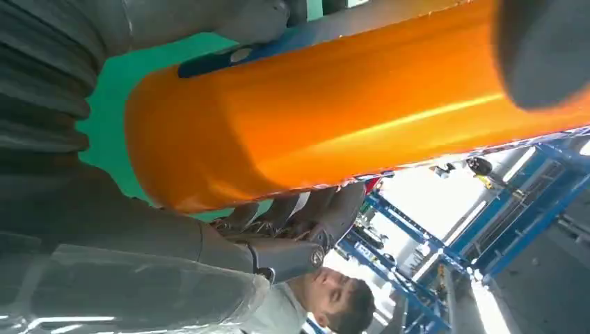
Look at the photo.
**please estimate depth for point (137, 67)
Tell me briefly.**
From the lens, point (137, 67) is about 25.5cm away.

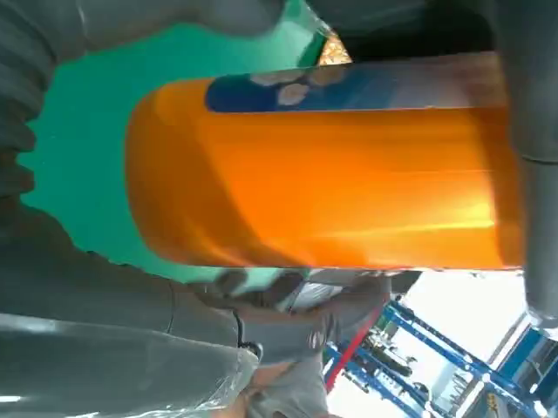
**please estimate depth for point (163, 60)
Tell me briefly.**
From the lens, point (163, 60) is about 27.8cm away.

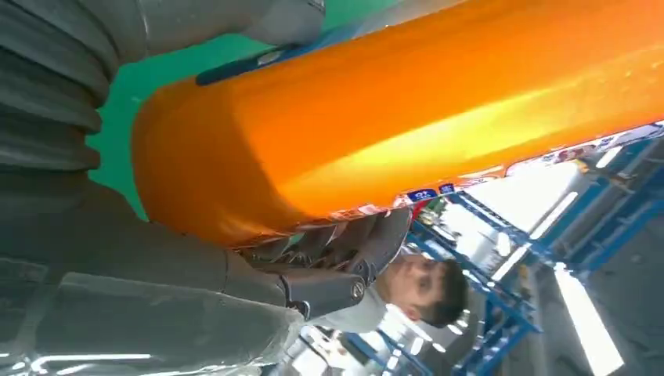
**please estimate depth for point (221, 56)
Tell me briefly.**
From the lens, point (221, 56) is about 27.7cm away.

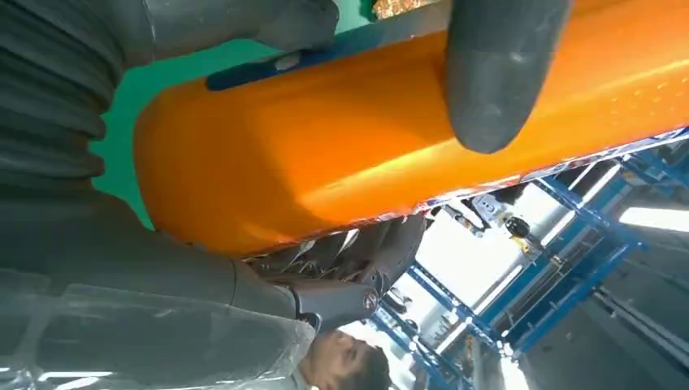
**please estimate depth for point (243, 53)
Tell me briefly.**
From the lens, point (243, 53) is about 31.2cm away.

